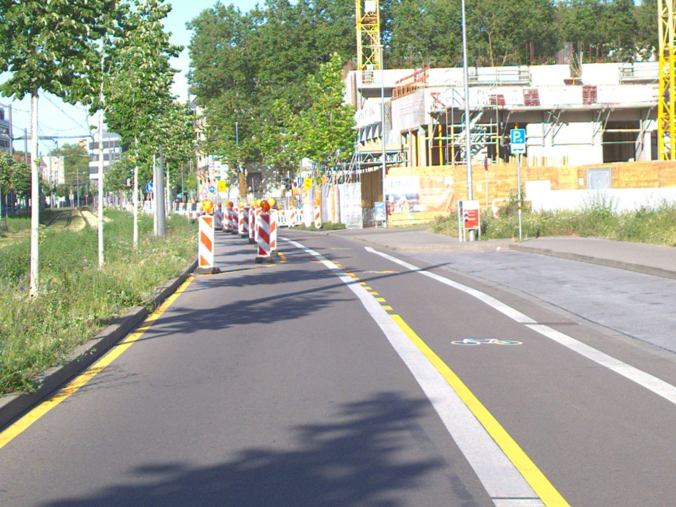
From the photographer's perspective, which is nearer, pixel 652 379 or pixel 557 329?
pixel 652 379

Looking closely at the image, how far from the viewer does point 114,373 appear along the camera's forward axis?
16.8 meters

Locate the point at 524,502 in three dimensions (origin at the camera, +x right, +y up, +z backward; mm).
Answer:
(954, -1265, -9690)

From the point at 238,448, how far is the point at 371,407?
8.62 feet

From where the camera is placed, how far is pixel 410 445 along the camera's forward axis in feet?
39.0

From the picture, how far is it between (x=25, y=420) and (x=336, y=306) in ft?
44.7

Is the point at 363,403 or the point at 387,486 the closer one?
the point at 387,486

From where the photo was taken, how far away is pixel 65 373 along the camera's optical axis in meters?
15.4

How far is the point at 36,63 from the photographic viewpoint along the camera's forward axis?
84.0ft

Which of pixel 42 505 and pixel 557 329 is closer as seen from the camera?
pixel 42 505

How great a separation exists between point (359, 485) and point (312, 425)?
9.03 ft

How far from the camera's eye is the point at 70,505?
961cm

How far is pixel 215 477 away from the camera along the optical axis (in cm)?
1060

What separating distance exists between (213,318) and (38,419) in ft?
35.7

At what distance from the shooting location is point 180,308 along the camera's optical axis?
2617 centimetres

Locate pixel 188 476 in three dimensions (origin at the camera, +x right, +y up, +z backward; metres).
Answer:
(-0.83, -1.22, -10.45)

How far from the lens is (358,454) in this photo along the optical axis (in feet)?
37.2

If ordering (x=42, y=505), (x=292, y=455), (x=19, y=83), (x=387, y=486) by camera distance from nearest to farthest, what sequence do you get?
1. (x=42, y=505)
2. (x=387, y=486)
3. (x=292, y=455)
4. (x=19, y=83)

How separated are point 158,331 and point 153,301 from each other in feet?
11.9

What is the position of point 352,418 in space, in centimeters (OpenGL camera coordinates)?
(10, -114, -1317)

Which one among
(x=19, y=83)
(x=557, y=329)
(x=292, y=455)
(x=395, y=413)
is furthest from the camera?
(x=19, y=83)

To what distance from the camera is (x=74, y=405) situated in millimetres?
14089

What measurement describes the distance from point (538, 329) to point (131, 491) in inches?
499
